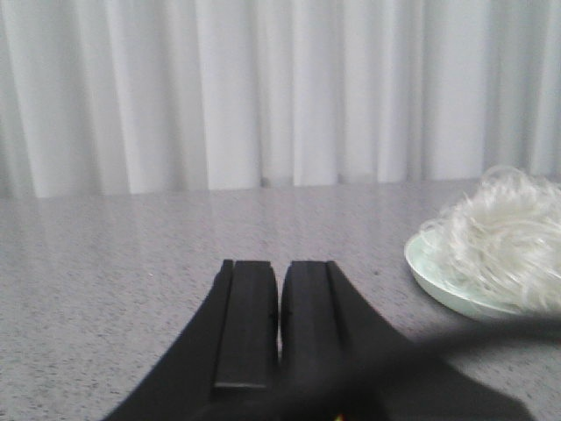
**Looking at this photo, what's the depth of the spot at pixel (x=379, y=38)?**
approx. 27.0in

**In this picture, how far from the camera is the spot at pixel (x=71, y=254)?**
approx. 18.7in

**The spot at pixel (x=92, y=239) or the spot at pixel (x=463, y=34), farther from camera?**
the spot at pixel (x=463, y=34)

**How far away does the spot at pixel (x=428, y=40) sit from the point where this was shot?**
approx. 28.2in

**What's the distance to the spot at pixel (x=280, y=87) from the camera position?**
approx. 28.2in

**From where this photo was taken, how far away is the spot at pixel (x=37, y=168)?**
approx. 28.4in

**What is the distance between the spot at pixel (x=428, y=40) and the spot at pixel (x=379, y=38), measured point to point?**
approx. 3.7in

